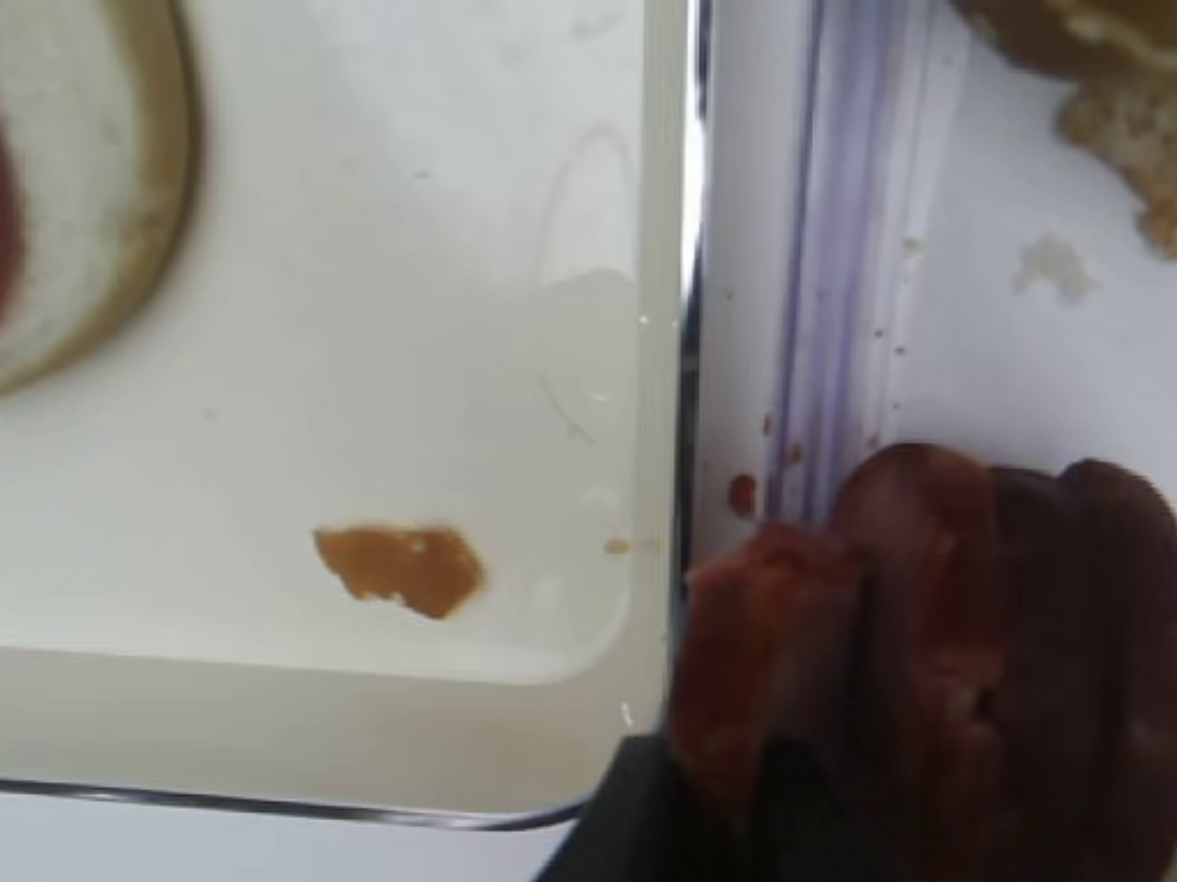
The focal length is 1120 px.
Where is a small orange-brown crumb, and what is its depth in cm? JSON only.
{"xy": [400, 569], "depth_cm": 17.9}
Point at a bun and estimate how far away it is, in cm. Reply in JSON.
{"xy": [81, 208], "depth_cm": 14.7}
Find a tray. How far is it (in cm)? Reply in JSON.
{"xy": [437, 275], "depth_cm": 16.1}
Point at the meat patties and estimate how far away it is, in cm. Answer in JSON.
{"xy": [1025, 696], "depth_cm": 11.9}
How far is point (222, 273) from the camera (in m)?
0.163
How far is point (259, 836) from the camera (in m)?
0.205
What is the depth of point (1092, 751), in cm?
12.0
